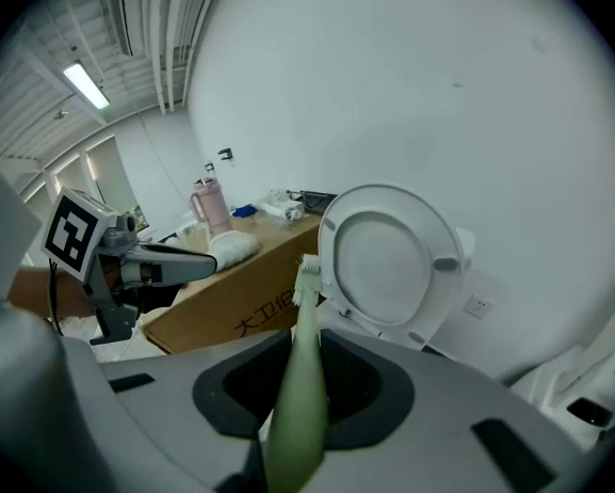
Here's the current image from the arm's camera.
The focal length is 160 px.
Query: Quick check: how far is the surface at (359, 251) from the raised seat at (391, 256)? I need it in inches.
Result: 3.3 inches.
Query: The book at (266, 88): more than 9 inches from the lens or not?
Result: I can't see the book here.
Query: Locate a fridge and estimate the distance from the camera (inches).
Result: I can't spot any fridge.
